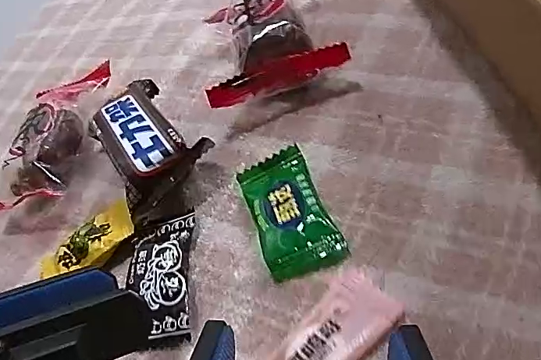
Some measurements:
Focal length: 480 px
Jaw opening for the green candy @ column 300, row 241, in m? 0.022 m
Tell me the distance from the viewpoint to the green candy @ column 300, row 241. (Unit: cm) 14.5 cm
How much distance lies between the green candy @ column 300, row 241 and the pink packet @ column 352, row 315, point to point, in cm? 2.9 cm
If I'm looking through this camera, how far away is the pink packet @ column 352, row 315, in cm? 12.8 cm
